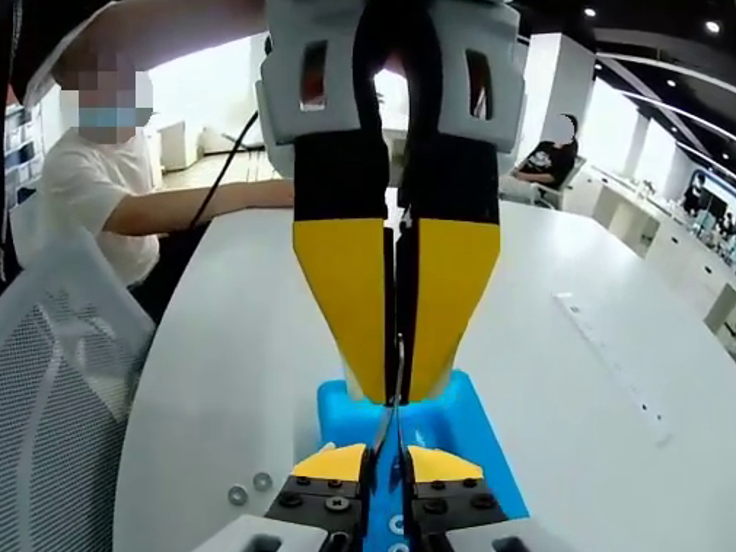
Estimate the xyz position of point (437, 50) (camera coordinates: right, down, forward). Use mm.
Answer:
(18, -64, 68)

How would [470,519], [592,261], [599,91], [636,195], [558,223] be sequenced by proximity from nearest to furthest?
[470,519] < [592,261] < [558,223] < [636,195] < [599,91]

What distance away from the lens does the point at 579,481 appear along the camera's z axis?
18.6 cm

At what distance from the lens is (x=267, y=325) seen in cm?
33.0

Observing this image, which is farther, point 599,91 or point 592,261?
point 599,91

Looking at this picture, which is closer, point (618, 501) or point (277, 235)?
point (618, 501)

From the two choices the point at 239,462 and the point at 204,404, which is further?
the point at 204,404

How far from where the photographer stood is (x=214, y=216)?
55.8 centimetres

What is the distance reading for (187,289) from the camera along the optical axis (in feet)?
1.21

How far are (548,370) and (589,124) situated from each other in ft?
15.38

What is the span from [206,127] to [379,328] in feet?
15.63

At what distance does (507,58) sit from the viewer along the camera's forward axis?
0.07 m

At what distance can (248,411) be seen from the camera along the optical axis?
0.24m

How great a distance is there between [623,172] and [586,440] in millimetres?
5339

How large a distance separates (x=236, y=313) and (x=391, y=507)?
0.27 meters

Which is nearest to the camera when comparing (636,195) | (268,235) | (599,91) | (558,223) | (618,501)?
(618,501)

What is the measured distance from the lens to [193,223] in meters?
0.52

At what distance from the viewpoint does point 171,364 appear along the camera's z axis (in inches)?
10.45

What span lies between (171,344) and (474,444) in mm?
320

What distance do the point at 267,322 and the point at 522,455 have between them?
298mm

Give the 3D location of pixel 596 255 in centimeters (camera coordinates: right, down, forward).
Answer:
(56.9, -6.8, 61.9)

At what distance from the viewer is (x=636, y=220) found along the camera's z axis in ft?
6.99

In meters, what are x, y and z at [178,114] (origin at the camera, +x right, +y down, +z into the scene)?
(-2.646, -2.312, 3.261)
